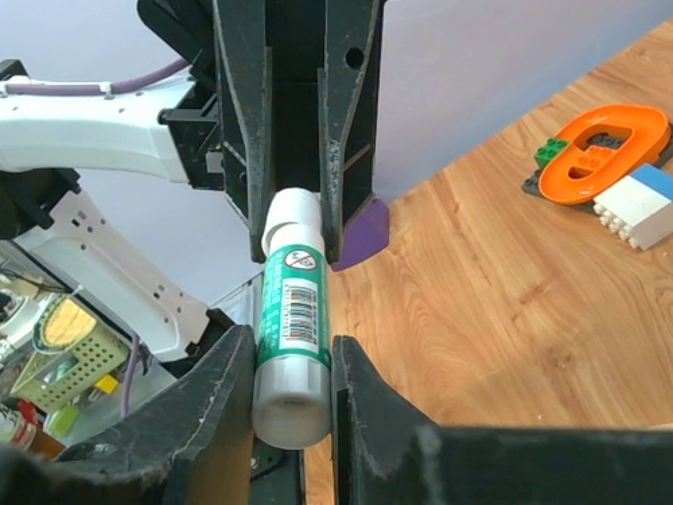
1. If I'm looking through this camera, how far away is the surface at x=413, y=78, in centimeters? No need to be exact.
81 centimeters
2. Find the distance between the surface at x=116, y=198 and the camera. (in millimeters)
868 millimeters
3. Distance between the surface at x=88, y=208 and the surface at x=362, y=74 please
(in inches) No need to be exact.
16 inches
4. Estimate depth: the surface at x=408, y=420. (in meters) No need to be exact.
0.08 meters
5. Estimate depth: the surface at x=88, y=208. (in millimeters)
538 millimeters
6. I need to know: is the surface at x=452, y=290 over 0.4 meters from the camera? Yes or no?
Yes
